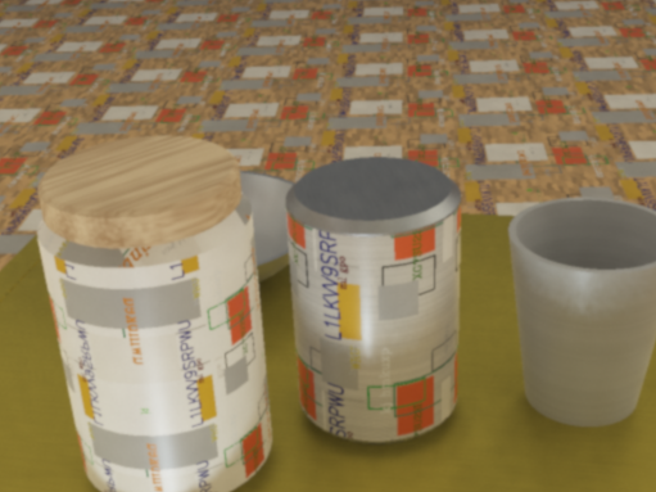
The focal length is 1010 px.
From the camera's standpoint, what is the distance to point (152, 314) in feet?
1.198

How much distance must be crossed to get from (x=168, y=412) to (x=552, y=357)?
167mm

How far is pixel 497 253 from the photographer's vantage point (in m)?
0.602

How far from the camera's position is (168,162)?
0.389 meters

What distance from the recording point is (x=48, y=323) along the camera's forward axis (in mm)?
553

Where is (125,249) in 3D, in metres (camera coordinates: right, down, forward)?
(-0.072, 0.001, 0.358)

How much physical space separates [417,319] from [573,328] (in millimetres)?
66

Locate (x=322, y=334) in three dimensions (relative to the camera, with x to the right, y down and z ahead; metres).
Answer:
(-0.002, 0.037, 0.425)

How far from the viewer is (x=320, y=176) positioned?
43.8 cm

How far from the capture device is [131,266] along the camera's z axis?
1.169 feet

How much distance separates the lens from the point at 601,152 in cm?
231.7

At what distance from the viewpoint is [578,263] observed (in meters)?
0.476

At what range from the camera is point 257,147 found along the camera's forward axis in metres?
2.446

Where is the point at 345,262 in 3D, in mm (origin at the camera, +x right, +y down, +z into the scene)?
(7, 7, 403)
